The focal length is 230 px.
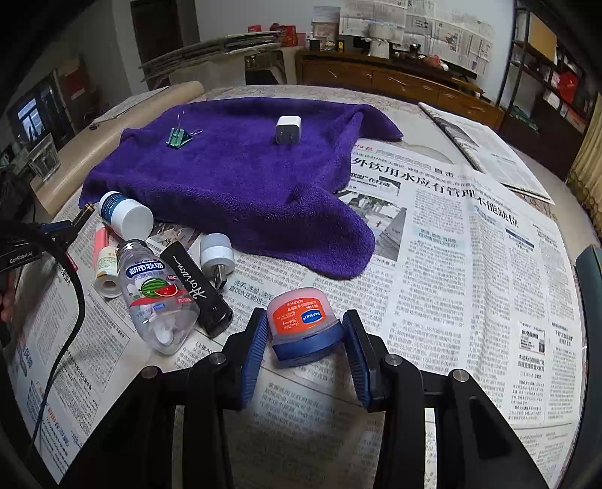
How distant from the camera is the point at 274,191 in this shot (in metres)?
0.191

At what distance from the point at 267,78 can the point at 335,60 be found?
2.065 ft

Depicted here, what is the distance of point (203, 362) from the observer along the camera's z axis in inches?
2.71

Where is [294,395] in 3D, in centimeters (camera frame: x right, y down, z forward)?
(-0.6, 7.4, 10.9)

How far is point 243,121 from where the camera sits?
28.7 cm

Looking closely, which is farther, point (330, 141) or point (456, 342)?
point (330, 141)

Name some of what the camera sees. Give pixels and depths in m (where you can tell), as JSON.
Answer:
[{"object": "blue lid", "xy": [307, 349], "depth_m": 0.099}, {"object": "small night light", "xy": [217, 255], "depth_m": 0.135}, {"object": "clip", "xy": [178, 137], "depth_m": 0.256}, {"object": "clear mint bottle", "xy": [155, 296]}, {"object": "black tube", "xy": [198, 287], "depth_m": 0.133}, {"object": "plug", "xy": [288, 129], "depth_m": 0.224}]

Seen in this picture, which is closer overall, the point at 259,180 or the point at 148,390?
the point at 148,390

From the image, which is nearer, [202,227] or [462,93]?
[202,227]

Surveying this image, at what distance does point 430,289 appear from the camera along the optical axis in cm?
14.1

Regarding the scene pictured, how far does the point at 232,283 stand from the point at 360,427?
11.8cm

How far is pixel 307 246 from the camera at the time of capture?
0.498ft

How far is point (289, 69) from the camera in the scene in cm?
151.7

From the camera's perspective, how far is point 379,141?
254mm

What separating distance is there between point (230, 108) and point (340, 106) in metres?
0.168

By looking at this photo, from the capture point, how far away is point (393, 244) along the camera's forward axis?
0.163 m

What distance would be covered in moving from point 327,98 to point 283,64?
5.805ft

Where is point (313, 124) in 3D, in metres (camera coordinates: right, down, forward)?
(0.010, -0.167, 0.259)
